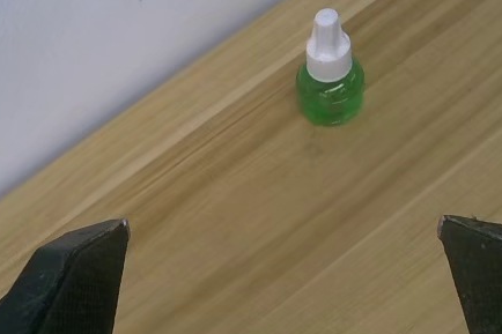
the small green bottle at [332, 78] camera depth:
10.9 in
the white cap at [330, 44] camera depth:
10.2 in
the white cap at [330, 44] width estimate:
1.0 in
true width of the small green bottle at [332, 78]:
1.5 in
